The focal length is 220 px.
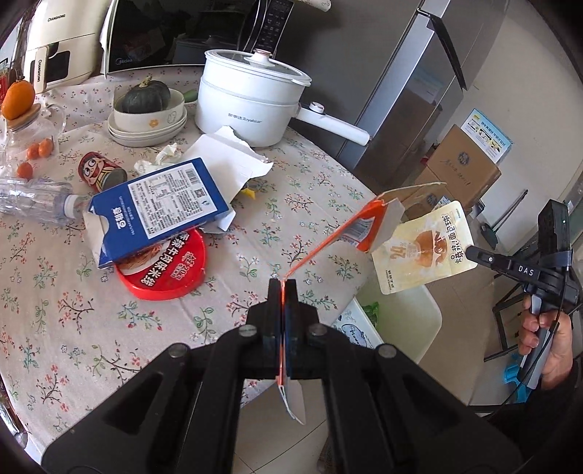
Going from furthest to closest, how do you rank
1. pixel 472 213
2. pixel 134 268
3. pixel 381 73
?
pixel 472 213
pixel 381 73
pixel 134 268

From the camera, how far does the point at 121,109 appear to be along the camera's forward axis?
0.295 m

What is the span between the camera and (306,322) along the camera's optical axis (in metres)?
0.086

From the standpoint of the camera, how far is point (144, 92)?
29.4 cm

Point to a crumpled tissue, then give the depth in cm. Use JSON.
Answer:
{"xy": [160, 156], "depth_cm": 28.4}

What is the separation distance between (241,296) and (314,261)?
0.121 metres

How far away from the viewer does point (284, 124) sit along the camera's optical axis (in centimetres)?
44.6

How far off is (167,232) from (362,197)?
0.411 m

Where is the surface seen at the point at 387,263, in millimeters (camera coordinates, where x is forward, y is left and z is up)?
(293, -151, -48)

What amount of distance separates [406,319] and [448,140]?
956 millimetres

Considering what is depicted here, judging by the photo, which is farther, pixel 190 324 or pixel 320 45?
pixel 320 45

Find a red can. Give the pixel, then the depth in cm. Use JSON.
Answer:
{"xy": [100, 171], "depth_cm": 23.0}

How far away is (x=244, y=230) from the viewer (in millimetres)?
316

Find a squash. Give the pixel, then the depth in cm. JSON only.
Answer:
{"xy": [146, 105], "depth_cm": 30.4}

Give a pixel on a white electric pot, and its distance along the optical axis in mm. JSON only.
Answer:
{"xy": [251, 98], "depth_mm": 353}

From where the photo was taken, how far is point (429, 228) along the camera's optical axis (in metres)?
0.257

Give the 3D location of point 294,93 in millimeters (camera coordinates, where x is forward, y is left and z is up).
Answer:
(380, -25, 266)

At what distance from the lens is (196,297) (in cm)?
23.3

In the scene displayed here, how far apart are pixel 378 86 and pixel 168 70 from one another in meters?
0.554

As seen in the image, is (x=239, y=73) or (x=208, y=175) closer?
(x=208, y=175)

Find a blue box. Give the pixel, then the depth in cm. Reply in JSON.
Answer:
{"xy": [156, 204], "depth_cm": 23.1}

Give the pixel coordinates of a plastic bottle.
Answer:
[32, 199]

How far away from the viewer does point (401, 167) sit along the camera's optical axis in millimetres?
998
